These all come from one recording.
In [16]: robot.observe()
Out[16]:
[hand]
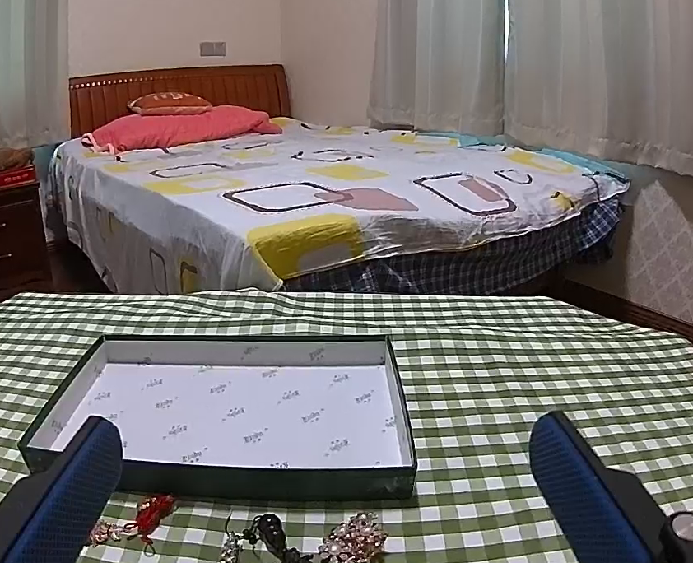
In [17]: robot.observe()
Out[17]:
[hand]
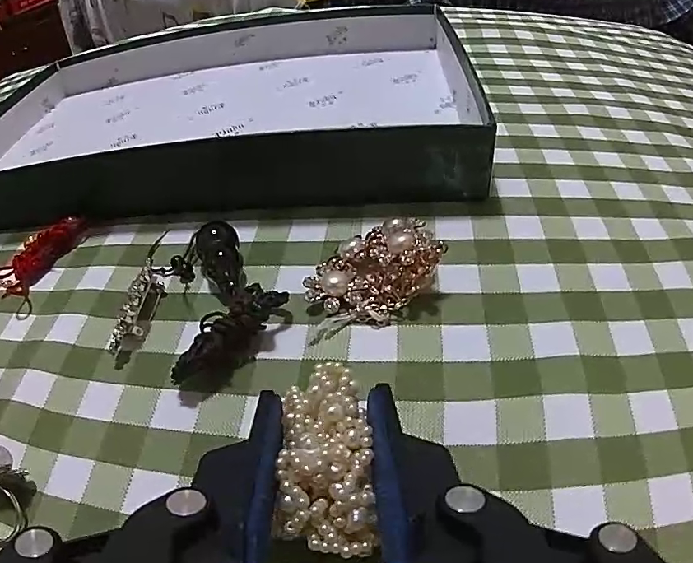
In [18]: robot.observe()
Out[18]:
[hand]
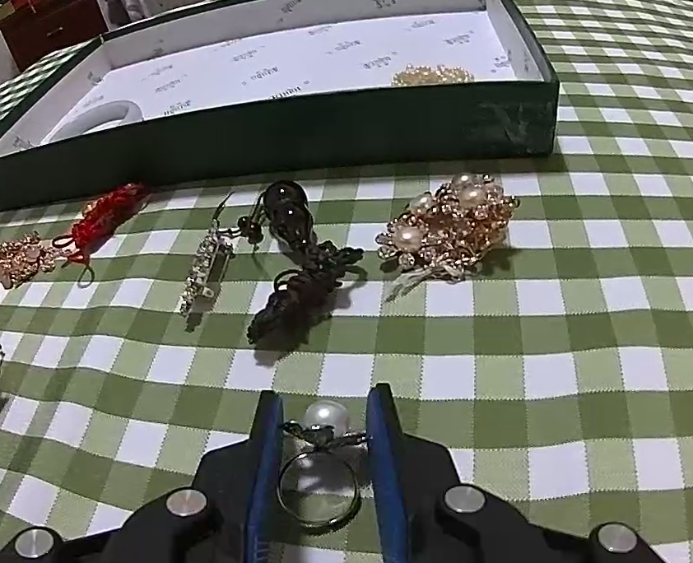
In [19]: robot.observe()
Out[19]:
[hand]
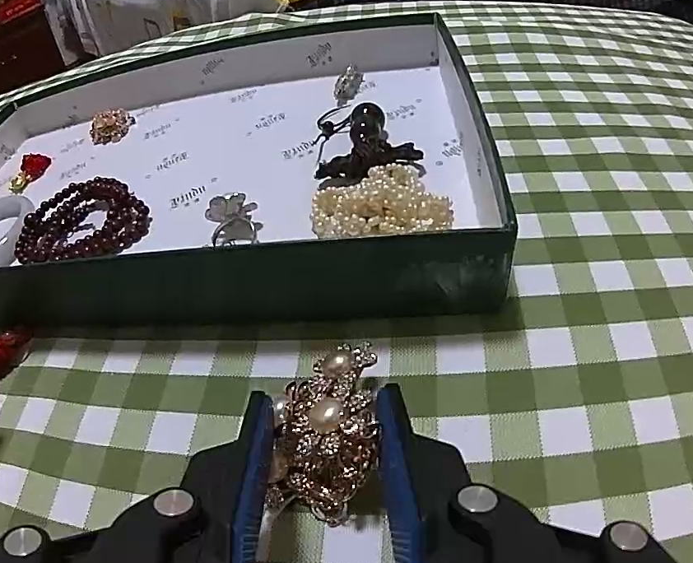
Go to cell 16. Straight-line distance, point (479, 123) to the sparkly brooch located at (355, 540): 193 cm.
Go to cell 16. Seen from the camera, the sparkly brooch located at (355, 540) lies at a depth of 32 cm.
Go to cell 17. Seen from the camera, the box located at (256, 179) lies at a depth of 20 cm.
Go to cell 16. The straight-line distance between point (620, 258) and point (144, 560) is 187 cm.
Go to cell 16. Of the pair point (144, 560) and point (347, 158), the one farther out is point (347, 158).
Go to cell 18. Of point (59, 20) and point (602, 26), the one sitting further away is point (59, 20).
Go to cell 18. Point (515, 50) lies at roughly 24 cm from the camera.
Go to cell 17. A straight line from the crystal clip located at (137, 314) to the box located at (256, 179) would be 7 cm long.
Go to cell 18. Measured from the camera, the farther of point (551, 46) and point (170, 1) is point (170, 1).
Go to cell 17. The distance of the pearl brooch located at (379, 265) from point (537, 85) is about 22 cm.
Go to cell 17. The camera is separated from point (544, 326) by 16 cm.
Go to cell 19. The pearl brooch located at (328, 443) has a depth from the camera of 12 cm.
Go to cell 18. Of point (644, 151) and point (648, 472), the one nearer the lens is point (648, 472).
